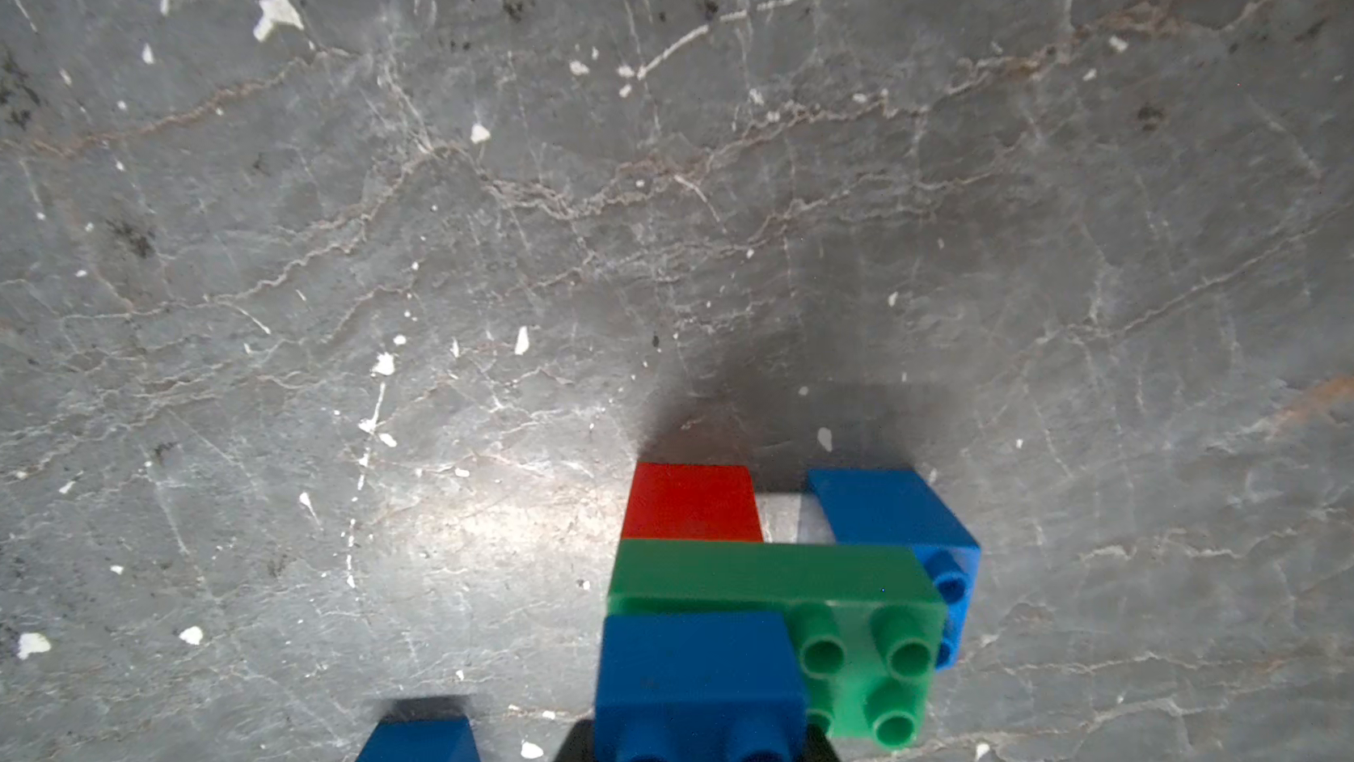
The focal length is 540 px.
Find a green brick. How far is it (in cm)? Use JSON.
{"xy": [857, 600], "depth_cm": 10.1}
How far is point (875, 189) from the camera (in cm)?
13.0
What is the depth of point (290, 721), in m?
0.185
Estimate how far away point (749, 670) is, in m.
0.085
